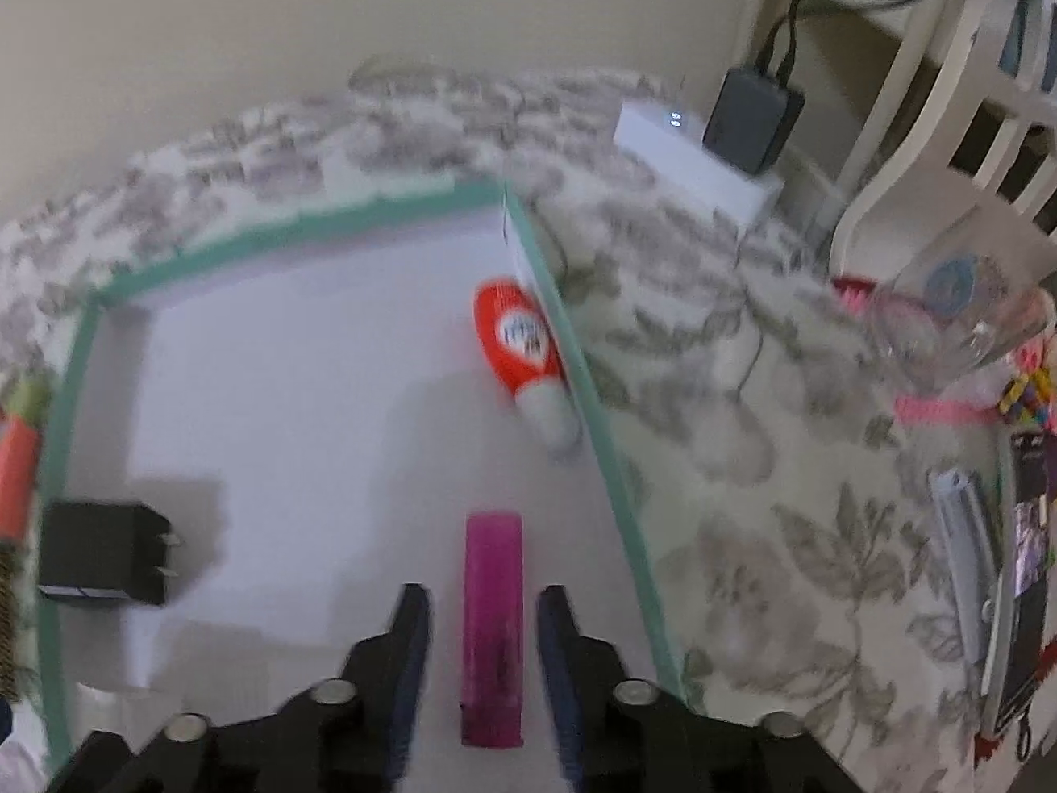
Prompt: Work out how far the dark adapter at column 752, row 110 is from the orange-and-white bottle at column 522, row 344. Tell me briefly.
Response: Estimated: 20.5 centimeters.

Prompt: open gripper how much for the magenta stick? Tell me briefly.
Response: Around 2.0 centimeters, I'd say.

Prompt: Between the black charger at column 103, row 554 and the magenta stick at column 492, row 627, what's the distance? Tell me briefly.
Response: Around 14.5 centimeters, point to point.

